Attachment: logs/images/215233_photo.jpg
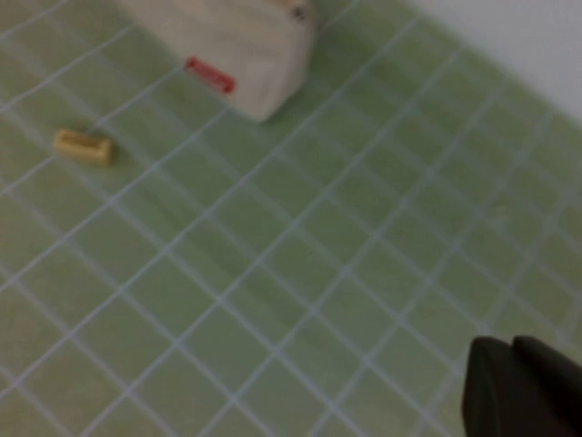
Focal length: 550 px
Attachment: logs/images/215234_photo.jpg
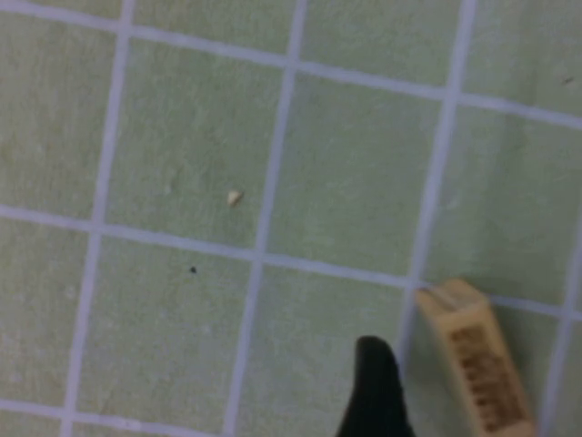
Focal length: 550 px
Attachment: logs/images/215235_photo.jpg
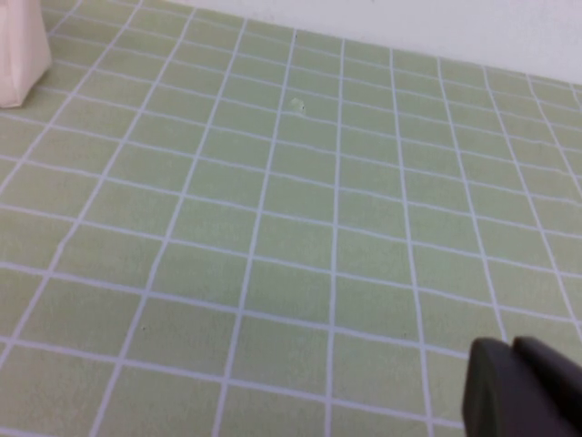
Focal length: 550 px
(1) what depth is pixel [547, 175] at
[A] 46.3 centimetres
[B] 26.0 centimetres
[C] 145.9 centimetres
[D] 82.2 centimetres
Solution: [A]
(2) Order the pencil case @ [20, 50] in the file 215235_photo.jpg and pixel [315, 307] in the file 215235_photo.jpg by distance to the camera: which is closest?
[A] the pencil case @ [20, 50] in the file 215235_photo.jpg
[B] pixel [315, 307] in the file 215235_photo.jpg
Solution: [B]
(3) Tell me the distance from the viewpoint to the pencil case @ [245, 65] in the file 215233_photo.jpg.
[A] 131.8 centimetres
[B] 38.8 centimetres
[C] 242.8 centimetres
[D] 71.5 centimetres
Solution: [B]
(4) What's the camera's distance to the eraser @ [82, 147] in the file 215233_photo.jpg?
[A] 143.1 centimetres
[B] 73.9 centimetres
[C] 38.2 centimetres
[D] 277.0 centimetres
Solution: [C]
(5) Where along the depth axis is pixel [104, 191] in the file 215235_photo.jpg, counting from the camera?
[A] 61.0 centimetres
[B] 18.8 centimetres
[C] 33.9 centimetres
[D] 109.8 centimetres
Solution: [C]
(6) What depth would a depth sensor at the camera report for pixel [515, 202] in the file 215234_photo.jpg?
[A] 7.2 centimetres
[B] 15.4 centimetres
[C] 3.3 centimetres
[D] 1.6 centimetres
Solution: [B]
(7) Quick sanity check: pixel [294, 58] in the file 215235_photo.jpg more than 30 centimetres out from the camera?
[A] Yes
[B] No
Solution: [A]
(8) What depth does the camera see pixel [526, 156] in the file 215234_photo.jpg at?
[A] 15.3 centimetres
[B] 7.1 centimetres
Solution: [A]
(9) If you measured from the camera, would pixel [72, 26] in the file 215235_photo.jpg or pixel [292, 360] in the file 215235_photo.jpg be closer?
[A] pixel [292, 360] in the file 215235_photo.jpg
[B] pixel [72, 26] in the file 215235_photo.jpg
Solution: [A]
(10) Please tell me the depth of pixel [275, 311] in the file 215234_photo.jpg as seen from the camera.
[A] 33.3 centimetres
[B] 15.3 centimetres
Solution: [B]
